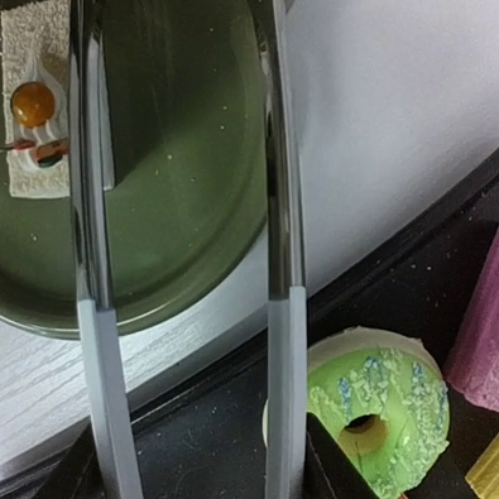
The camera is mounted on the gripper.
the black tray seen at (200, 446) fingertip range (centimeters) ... 7.9
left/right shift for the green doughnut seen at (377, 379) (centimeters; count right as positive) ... +5.4
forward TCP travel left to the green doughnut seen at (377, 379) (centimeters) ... 2.6
